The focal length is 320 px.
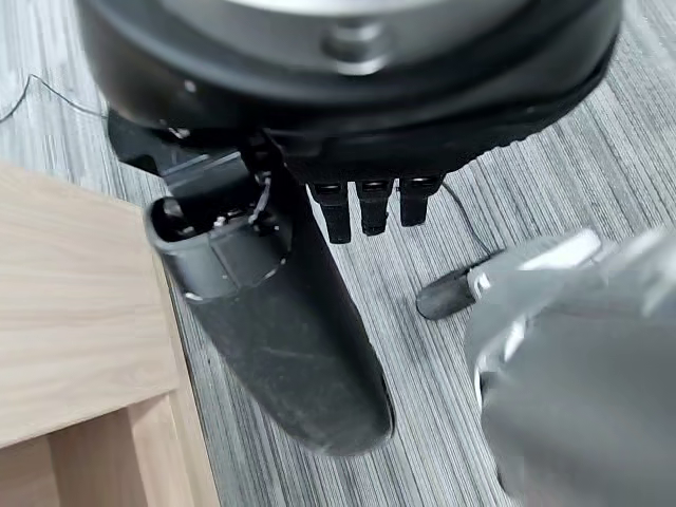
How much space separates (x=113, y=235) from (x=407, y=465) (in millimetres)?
707

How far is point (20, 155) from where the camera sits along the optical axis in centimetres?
92.4

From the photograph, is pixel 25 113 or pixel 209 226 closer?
pixel 209 226

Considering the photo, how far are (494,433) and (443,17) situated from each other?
23.1 centimetres

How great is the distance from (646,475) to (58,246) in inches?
27.62

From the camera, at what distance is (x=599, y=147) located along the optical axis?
55.7cm

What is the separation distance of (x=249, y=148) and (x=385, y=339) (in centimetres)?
59.3

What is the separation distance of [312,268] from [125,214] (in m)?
0.740

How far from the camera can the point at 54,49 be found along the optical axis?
941 millimetres

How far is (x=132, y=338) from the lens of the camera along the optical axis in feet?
1.940

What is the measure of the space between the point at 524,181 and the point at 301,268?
0.627 metres

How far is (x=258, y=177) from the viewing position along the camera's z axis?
0.071m

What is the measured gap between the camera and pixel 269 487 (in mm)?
643

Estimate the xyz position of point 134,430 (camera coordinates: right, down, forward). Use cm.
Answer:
(-40.0, 33.1, 64.7)

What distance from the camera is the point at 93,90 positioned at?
88.1 cm

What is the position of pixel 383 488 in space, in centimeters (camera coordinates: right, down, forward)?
(8.9, 41.3, 59.6)

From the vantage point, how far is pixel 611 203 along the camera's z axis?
0.542 meters

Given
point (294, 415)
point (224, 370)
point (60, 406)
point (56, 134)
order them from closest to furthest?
point (294, 415) < point (60, 406) < point (224, 370) < point (56, 134)

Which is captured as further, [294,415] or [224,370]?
[224,370]

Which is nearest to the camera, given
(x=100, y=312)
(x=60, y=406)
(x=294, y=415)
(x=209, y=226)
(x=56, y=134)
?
(x=209, y=226)

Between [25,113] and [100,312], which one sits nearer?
[100,312]

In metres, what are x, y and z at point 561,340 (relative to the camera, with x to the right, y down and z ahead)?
(0.125, 0.042, 0.179)

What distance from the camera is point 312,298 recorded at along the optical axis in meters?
0.088
